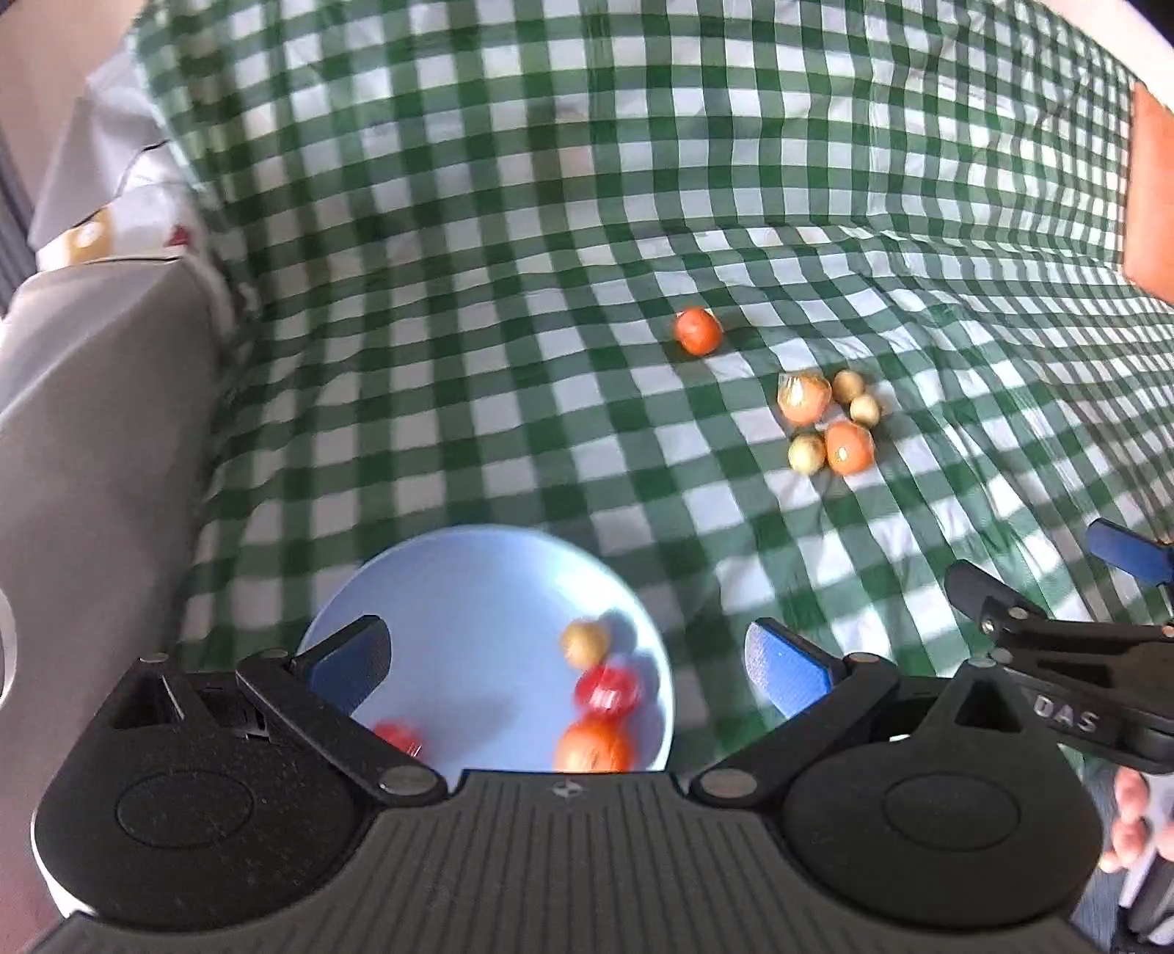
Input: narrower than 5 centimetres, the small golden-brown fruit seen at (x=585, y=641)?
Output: Yes
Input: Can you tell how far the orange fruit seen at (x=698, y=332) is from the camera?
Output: 39 centimetres
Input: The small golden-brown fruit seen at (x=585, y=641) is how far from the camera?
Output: 26 centimetres
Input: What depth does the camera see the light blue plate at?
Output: 29 centimetres
